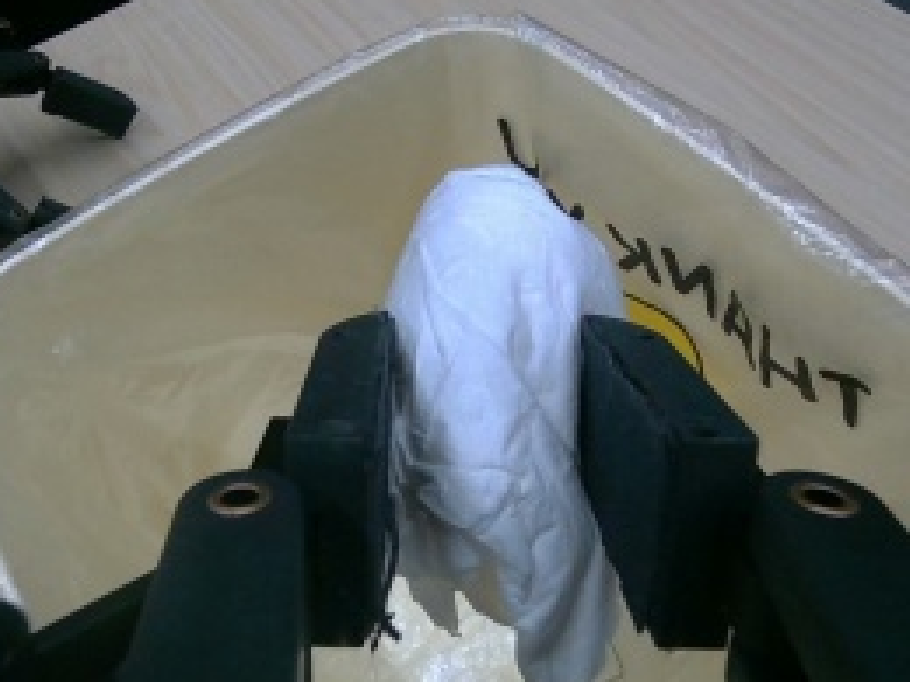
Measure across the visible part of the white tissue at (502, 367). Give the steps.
Real size: about 6.6 cm
Opposite edges: (497, 619), (507, 168)
Apparent size = sqrt((507 - 497)^2 + (619 - 168)^2) = 451 px
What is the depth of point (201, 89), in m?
0.41
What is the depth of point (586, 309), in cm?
11.0
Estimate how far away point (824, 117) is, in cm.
36.6
